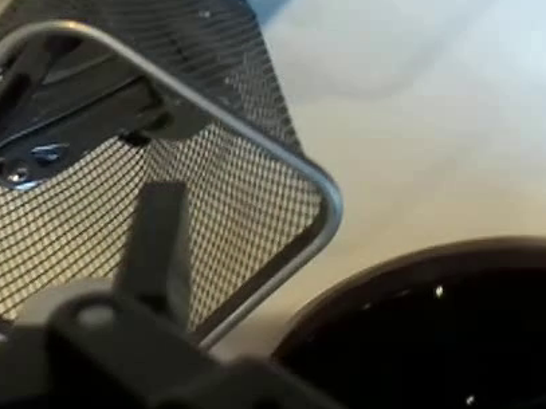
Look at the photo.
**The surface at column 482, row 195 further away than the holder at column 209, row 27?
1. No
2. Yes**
2

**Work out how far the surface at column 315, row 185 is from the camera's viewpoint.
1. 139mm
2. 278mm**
2

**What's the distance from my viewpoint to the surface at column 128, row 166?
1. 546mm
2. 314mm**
2

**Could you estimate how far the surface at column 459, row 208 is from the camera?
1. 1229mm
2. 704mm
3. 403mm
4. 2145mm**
3

